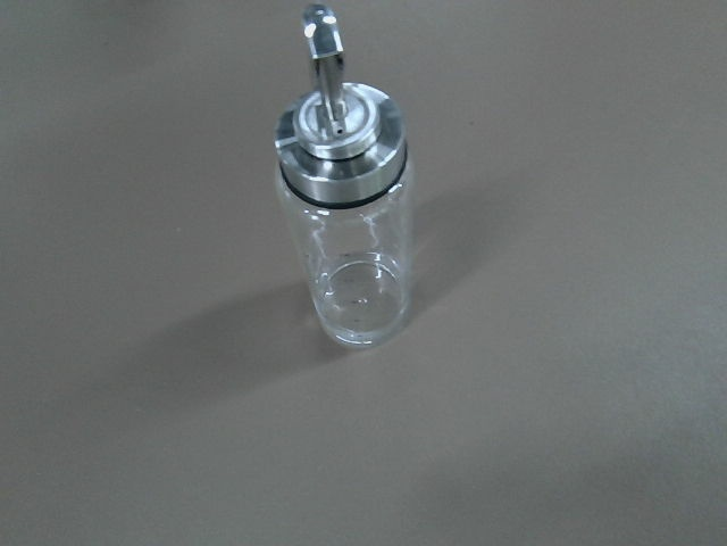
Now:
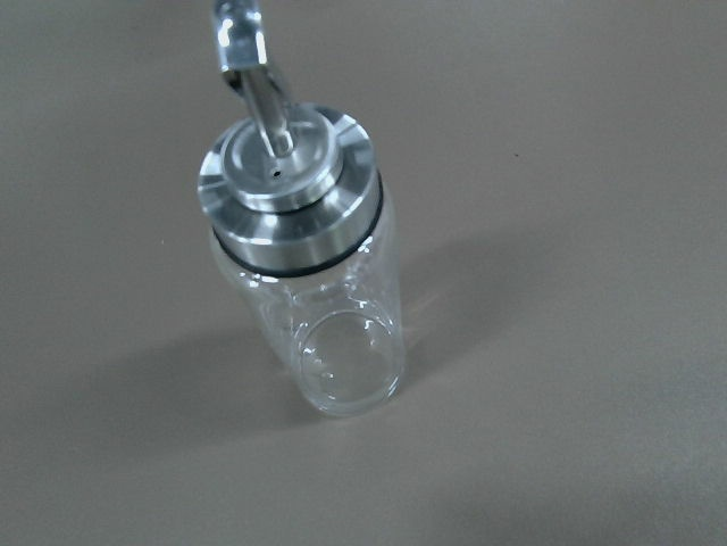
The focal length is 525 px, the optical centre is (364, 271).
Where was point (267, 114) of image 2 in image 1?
[332, 88]
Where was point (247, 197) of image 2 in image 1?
[315, 148]
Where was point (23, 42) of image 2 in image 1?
[3, 67]
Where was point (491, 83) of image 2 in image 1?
[442, 67]
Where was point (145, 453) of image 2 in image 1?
[200, 403]
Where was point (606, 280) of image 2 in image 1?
[557, 215]
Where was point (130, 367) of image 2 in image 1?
[171, 337]
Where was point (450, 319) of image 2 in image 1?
[438, 261]
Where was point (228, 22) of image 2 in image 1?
[313, 25]
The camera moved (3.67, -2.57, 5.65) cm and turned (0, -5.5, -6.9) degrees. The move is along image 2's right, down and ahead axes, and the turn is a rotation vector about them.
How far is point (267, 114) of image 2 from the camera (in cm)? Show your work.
Same point in image 1: (332, 88)
Lens distortion: small
Corrected for the turn = (332, 88) rotated by (0, 5.5, 6.9) degrees = (405, 88)
Shift in x = 405 − 267 = 138 px
Pixels from centre = 405 − 364 = 41 px
Depth = (focal length × move right − pixels from centre × move ahead) ÷ shift = (525 × 3.67 − 41 × 5.65) ÷ 138 = (1926.75 − 231.65) ÷ 138 = 1695.1 ÷ 138 = 12.3 cm
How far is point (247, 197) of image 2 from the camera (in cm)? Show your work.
Same point in image 1: (315, 148)
Lens distortion: small
Corrected for the turn = (315, 148) rotated by (0, 5.5, 6.9) degrees = (380, 146)
Shift in x = 380 − 247 = 133 px
Pixels from centre = 380 − 364 = 16 px
Depth = (focal length × move right − pixels from centre × move ahead) ÷ shift = (525 × 3.67 − 16 × 5.65) ÷ 133 = (1926.75 − 90.4) ÷ 133 = 1836.35 ÷ 133 = 13.8 cm
